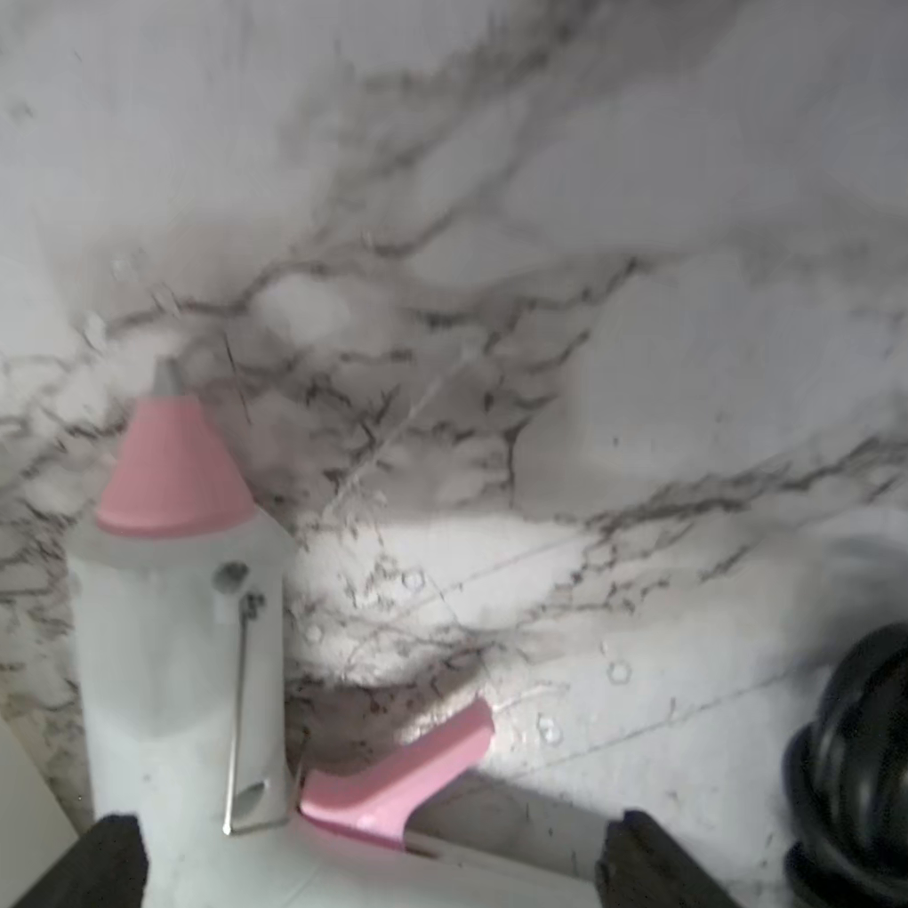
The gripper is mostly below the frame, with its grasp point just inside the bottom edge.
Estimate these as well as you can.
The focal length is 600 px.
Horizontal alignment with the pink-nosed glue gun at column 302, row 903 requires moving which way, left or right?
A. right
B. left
B
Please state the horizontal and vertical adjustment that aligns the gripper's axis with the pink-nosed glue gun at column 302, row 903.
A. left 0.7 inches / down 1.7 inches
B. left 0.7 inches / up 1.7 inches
A
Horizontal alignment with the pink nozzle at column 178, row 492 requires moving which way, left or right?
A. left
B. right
A
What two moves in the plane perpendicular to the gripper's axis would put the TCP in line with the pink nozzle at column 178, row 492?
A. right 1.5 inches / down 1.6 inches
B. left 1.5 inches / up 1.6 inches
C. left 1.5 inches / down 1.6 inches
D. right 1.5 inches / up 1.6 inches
B
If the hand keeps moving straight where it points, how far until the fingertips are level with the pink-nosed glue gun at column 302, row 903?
0.8 inches
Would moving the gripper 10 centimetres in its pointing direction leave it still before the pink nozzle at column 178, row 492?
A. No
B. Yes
A
